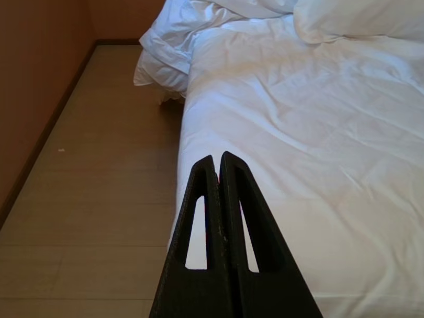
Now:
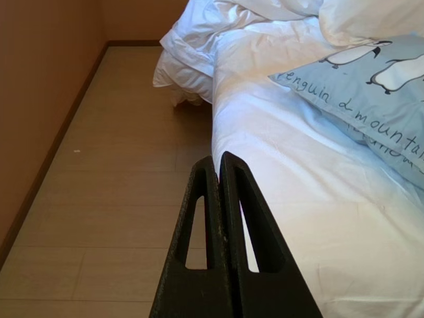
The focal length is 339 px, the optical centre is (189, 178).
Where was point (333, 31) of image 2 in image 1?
[307, 29]
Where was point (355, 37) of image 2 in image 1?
[329, 34]
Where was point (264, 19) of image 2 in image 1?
[241, 17]
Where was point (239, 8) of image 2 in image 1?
[215, 6]
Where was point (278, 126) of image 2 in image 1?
[241, 124]
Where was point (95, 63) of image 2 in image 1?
[83, 61]
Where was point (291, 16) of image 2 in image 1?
[268, 14]
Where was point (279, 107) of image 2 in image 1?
[245, 105]
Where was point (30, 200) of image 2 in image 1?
[12, 199]
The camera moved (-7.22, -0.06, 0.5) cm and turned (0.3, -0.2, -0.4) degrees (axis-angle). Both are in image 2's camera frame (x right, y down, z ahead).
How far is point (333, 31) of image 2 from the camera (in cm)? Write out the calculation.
Match in image 1: (307, 29)
Lens distortion: small
Corrected for the turn = (307, 29) rotated by (-0.3, 0.2, 0.4) degrees = (309, 32)
Disparity in x = 309 - 333 = -24 px
Pixels from centre = 309 - 189 = 120 px
Depth = (focal length * move right - pixels from centre * move ahead) / disparity = (339 * (-7.22) - 120 * 0.5) / (-24) = (-2447.58 - 60) / (-24) = -2507.58 / (-24) = 104.5 cm
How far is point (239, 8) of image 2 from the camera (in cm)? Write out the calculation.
Match in image 1: (215, 6)
Lens distortion: small
Corrected for the turn = (215, 6) rotated by (-0.3, 0.2, 0.4) degrees = (217, 8)
Disparity in x = 217 - 239 = -22 px
Pixels from centre = 217 - 189 = 28 px
Depth = (focal length * move right - pixels from centre * move ahead) / disparity = (339 * (-7.22) - 28 * 0.5) / (-22) = (-2447.58 - 14) / (-22) = -2461.58 / (-22) = 111.9 cm
